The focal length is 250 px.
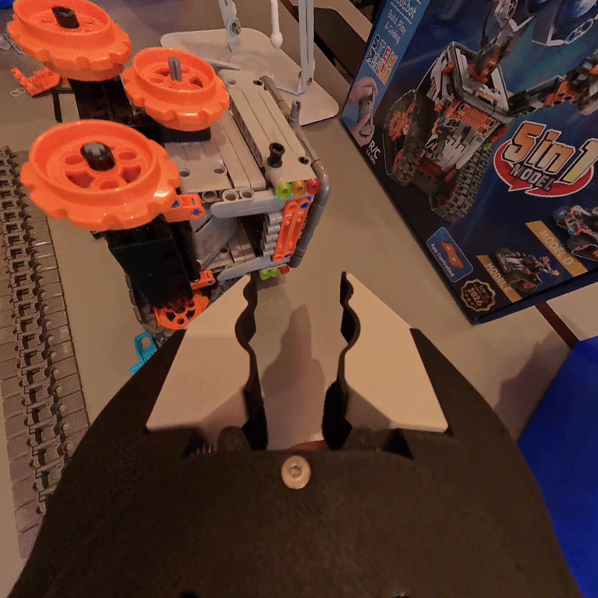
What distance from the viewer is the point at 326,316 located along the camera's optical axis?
22.3cm

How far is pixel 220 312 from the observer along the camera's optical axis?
9.9cm

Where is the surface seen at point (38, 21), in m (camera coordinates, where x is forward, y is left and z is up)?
(0.091, 0.094, 0.100)

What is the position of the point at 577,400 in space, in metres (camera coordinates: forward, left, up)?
(0.197, -0.219, -0.079)

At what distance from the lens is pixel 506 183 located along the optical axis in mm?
195

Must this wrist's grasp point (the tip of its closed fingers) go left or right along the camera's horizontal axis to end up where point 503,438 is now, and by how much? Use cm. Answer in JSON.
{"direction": "right", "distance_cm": 4.8}

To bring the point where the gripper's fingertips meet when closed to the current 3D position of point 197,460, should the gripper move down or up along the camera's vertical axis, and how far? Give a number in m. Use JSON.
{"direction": "down", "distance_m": 0.048}

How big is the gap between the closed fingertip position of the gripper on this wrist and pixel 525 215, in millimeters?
181

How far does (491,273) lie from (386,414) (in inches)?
8.65

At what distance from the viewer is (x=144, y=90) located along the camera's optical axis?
96 mm

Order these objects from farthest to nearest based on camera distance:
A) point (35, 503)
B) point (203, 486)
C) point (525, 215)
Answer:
point (525, 215)
point (35, 503)
point (203, 486)

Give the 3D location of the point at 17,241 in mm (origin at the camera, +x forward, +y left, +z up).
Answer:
(194, 218, 45)

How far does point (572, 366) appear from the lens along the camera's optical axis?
0.24m

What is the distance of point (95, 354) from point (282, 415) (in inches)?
5.43

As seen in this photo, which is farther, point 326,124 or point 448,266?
point 326,124

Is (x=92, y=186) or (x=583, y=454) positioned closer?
(x=92, y=186)

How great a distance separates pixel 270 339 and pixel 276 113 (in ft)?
0.49

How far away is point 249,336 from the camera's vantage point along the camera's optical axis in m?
0.10

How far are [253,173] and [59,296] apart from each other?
0.17 metres

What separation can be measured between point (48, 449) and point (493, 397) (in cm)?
32.8

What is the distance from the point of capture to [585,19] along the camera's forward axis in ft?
0.47

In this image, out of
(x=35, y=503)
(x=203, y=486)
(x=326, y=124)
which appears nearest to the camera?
(x=203, y=486)

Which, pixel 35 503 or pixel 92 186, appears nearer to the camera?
pixel 92 186

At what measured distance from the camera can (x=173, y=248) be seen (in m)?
0.11

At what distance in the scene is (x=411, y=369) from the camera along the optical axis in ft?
0.25

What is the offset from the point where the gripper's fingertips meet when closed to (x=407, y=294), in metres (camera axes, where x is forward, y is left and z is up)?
(0.098, -0.108, -0.011)
